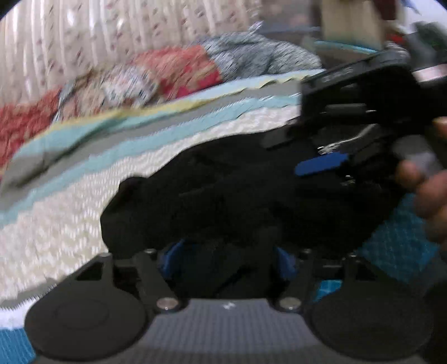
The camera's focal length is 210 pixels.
- Based on this photo, what's the distance between pixel [147, 105] and pixel [79, 89], in cm? Leave out the unit.
= 41.8
- Measure the striped bedspread seen at [70, 213] to pixel [107, 157], straight line. In cm, please. Leave out the unit.
= 18.1
- distance pixel [381, 326] and pixel [203, 65]
In cm, please. Leave out the unit.
= 76.5
- Is pixel [79, 89] more remote from the camera than pixel [381, 326]? Yes or no?
= Yes.
- Of pixel [147, 105] and the striped bedspread seen at [70, 213], which one is farther from the camera?
= pixel [147, 105]
- how far away is pixel [107, 157] from the camera in this shot
In cm, please. Leave out the unit.
= 41.2
- Pixel [203, 65] and pixel [52, 165]: which one is nearer to the camera?
= pixel [52, 165]
- Distance of pixel [52, 165] relative to pixel [80, 227], in cm? Leave out the unit.
= 41.8
